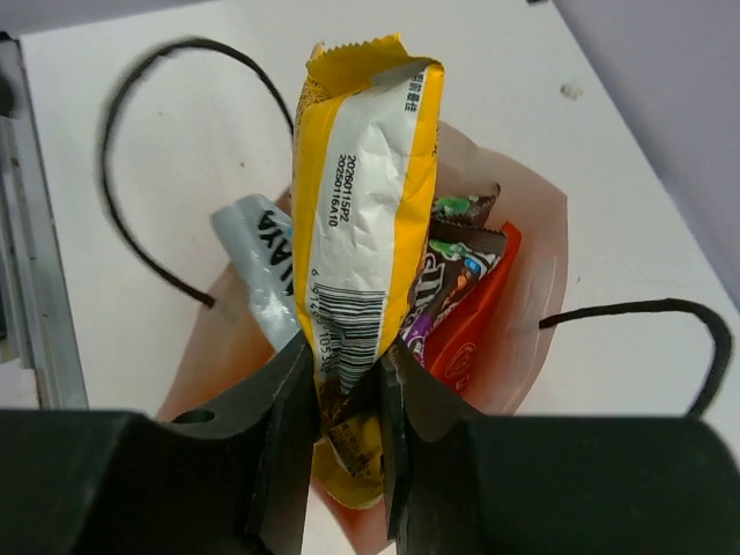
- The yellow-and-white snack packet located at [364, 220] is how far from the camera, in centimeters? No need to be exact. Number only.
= 10
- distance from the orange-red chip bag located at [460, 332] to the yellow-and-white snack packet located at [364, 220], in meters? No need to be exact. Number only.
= 0.16
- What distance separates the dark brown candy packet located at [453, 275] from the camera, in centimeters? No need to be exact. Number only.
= 24
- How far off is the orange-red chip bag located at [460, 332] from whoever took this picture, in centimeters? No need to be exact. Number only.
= 25
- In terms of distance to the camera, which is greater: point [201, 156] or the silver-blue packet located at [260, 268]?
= point [201, 156]
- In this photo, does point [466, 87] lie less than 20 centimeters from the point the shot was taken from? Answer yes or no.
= No
